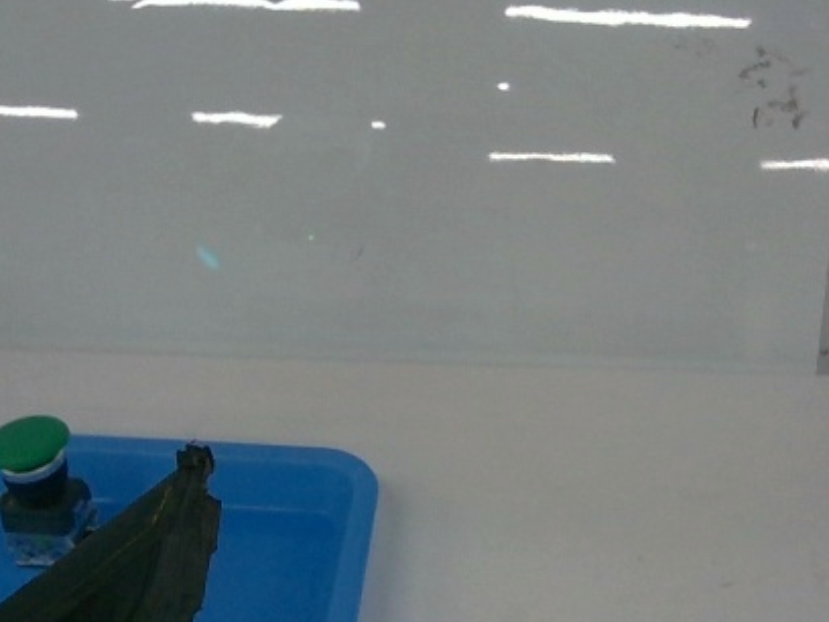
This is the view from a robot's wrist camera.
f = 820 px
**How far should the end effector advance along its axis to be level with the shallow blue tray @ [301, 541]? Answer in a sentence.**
Ignoring sideways offset, the shallow blue tray @ [301, 541] is ahead of the fingertips along the gripper's pointing direction by 24.5 centimetres.

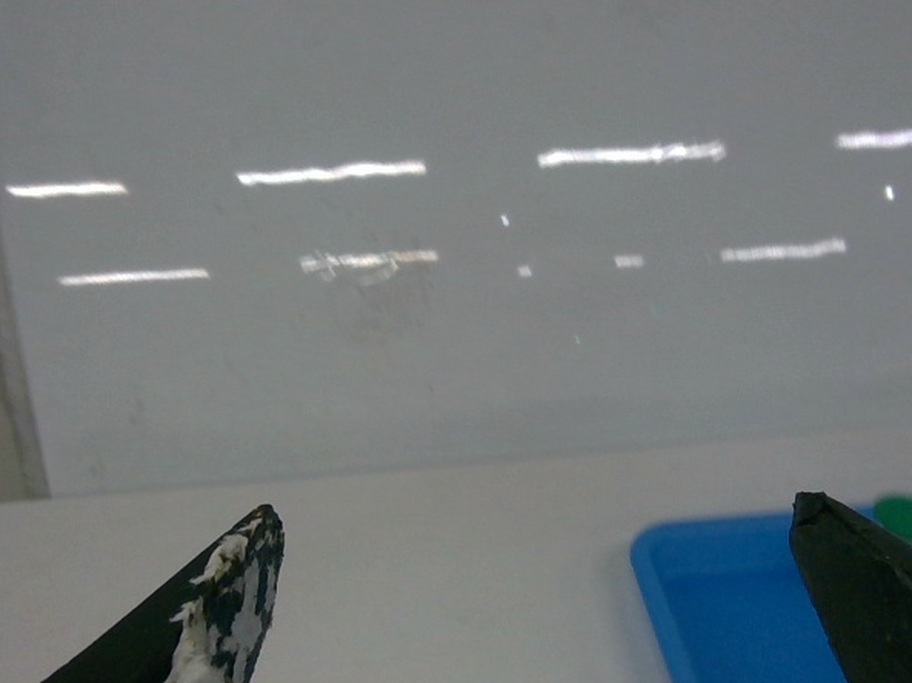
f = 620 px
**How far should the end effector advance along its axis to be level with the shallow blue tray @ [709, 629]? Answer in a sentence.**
Ignoring sideways offset, the shallow blue tray @ [709, 629] is ahead of the fingertips along the gripper's pointing direction by 18.0 centimetres.

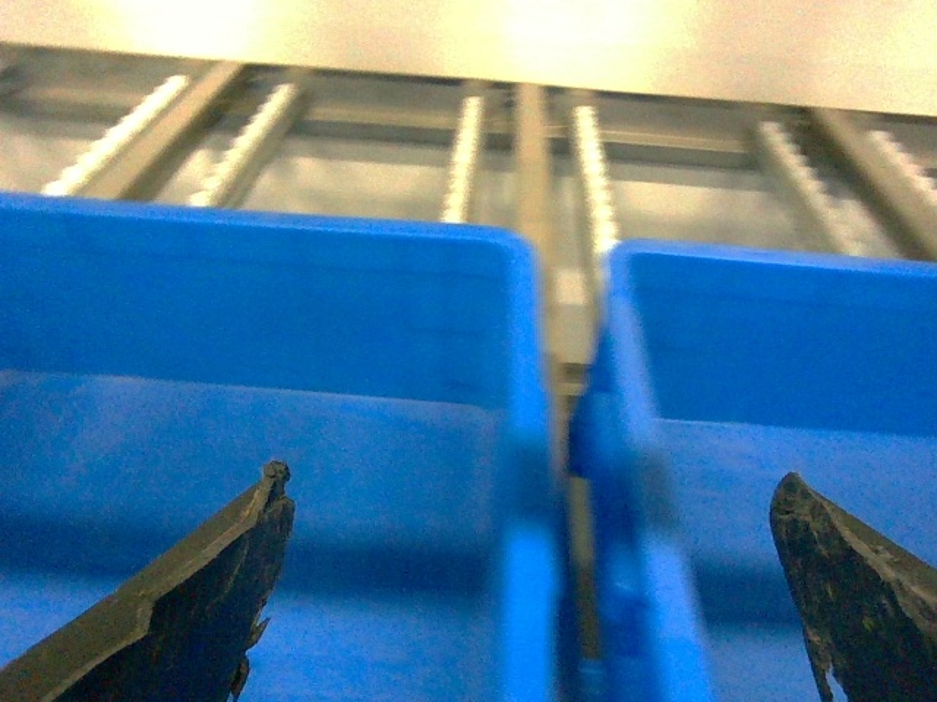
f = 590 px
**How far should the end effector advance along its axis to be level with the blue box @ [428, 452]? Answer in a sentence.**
Ignoring sideways offset, the blue box @ [428, 452] is ahead of the fingertips along the gripper's pointing direction by 26.3 centimetres.

